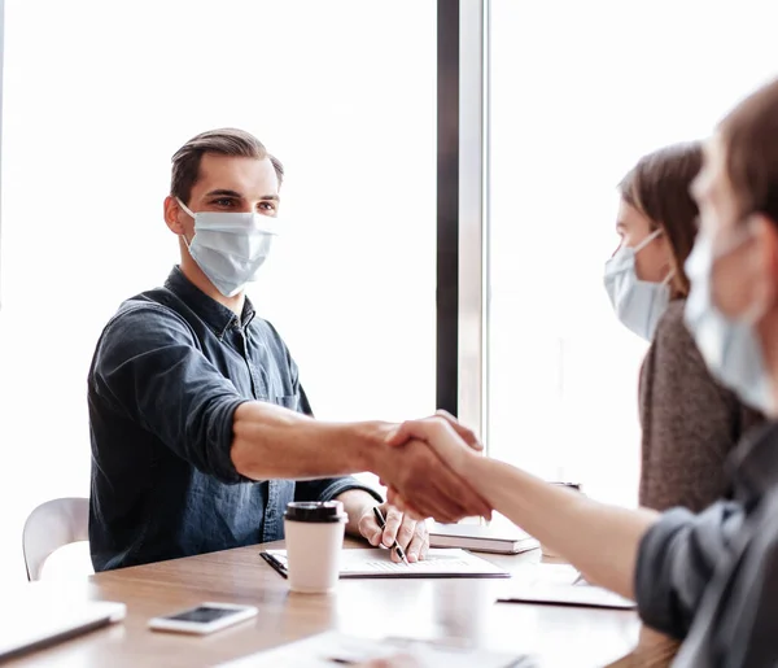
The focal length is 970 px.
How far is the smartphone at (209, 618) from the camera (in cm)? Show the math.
Edge pixels: (147, 625), (257, 609)
Real size parallel to the image plane ≈ 13.3 cm
Size in pixels = sqrt((257 - 147)^2 + (625 - 609)^2) = 111 px
Distance from the camera = focal length * real size / size in pixels = 970 * 13.3 / 111 = 116.2 cm
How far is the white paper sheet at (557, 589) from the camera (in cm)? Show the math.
Edge pixels: (496, 596), (635, 605)
Real size parallel to the image plane ≈ 20.3 cm
Size in pixels = sqrt((635 - 496)^2 + (605 - 596)^2) = 139 px
Distance from the camera = focal length * real size / size in pixels = 970 * 20.3 / 139 = 141.7 cm
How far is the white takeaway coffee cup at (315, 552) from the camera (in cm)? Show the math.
Edge pixels: (315, 501), (315, 593)
Real size parallel to the image plane ≈ 13.0 cm
Size in pixels = 593 - 501 = 92 px
Distance from the camera = focal length * real size / size in pixels = 970 * 13.0 / 92 = 137.1 cm
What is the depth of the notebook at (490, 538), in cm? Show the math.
Edge pixels: (429, 538), (538, 543)
Real size parallel to the image plane ≈ 21.2 cm
Size in pixels = sqrt((538 - 429)^2 + (543 - 538)^2) = 109 px
Distance from the camera = focal length * real size / size in pixels = 970 * 21.2 / 109 = 188.7 cm
